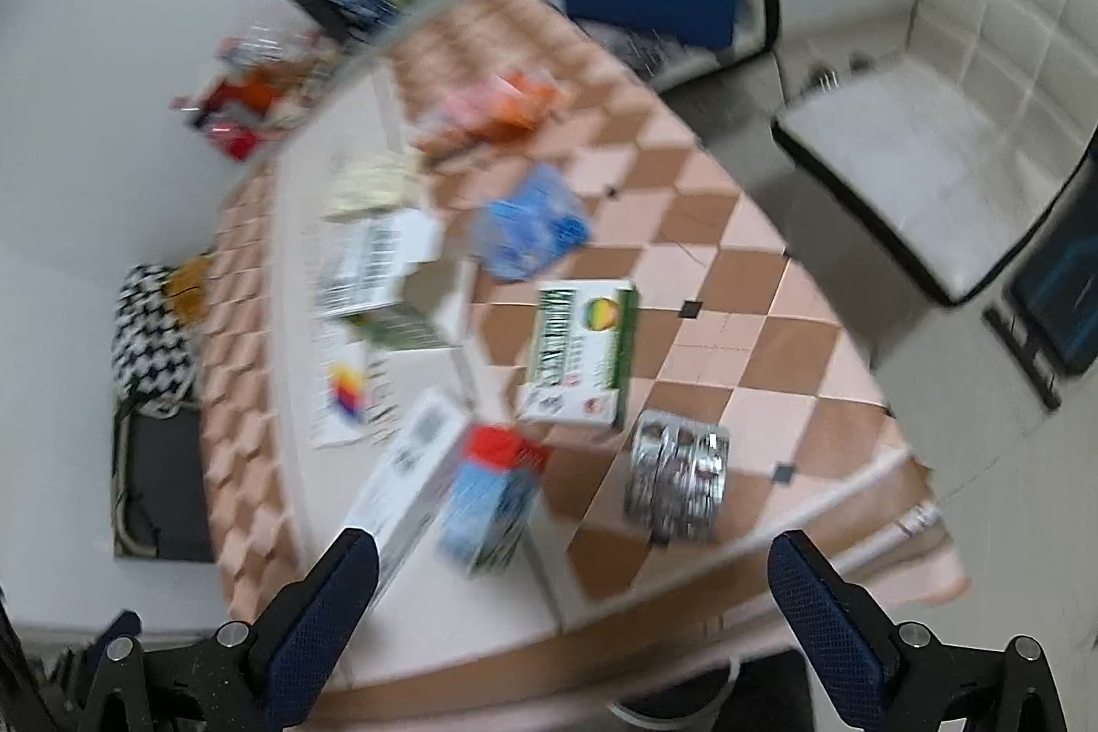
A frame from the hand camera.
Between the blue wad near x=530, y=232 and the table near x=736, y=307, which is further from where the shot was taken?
The blue wad

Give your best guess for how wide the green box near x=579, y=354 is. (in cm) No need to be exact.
7 cm

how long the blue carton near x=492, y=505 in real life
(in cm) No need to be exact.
9 cm

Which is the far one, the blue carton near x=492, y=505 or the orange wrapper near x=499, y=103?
The orange wrapper

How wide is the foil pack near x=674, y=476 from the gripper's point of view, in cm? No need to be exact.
6 cm

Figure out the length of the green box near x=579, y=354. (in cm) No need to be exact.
10 cm

